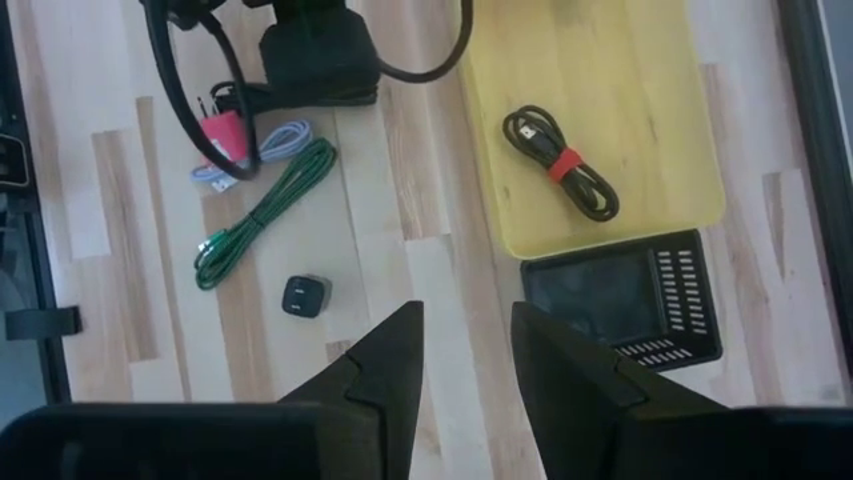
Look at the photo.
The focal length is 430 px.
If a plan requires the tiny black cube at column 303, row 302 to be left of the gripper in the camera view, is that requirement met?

yes

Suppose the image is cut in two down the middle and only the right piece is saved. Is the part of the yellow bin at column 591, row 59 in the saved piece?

yes

